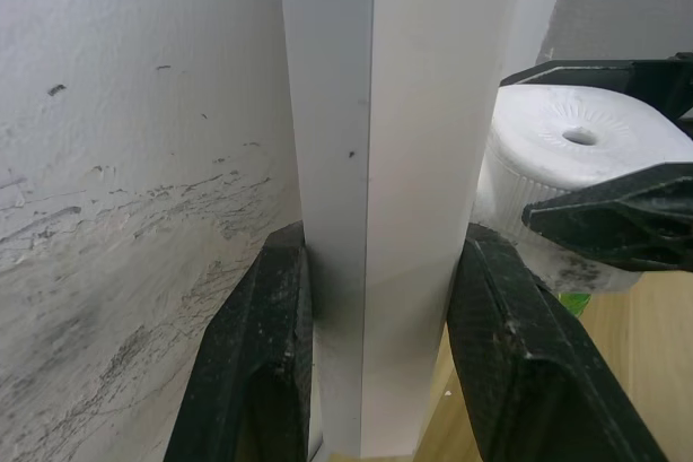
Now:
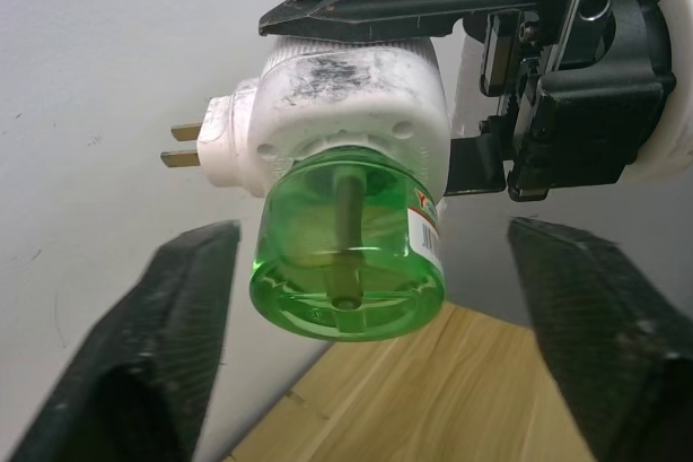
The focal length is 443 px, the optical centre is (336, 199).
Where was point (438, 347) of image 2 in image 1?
hidden
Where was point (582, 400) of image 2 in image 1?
on the gripper
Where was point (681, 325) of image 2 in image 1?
on the gripper
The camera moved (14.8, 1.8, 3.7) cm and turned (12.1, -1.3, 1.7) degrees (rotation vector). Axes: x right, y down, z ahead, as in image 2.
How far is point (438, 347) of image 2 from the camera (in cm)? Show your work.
Match in image 1: hidden, so can't triangulate
Depth ≈ 46.2 cm
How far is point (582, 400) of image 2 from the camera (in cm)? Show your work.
Match in image 1: it moves with the camera, so can't triangulate
Depth ≈ 7.3 cm
